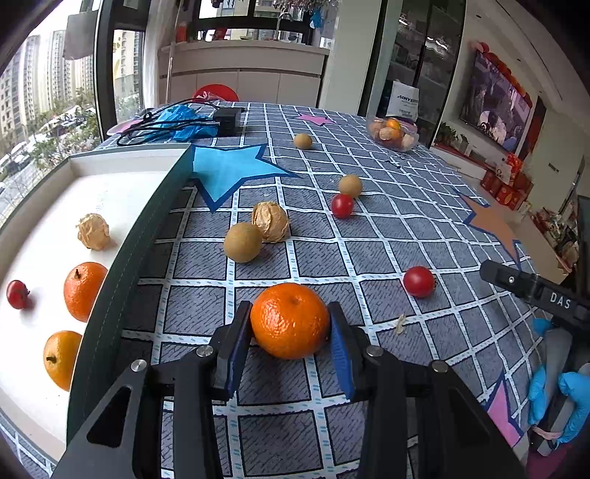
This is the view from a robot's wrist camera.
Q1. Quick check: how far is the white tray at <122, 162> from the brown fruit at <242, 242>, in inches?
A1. 8.5 inches

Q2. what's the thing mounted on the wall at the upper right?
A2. That's a TV with its screen on.

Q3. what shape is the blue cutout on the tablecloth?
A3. It's a five-pointed star.

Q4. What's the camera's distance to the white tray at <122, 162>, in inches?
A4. 8.1 inches

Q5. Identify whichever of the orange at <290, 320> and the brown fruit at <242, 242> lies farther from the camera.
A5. The brown fruit

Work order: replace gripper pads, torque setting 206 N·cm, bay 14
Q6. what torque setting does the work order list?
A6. 206 N·cm

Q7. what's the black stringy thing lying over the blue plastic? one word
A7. Cable

